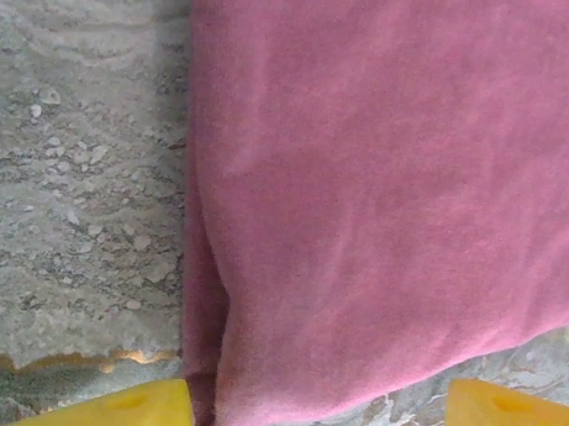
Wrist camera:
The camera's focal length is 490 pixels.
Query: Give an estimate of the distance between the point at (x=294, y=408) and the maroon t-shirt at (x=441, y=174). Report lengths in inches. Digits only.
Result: 2.7
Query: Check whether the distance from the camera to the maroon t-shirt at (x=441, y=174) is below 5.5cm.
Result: no
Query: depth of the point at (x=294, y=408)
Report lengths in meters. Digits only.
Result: 0.110
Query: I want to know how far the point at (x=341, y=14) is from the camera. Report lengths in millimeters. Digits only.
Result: 107
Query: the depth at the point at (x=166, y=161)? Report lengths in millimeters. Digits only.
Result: 101
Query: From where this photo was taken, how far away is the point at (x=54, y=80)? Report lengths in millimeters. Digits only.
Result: 88
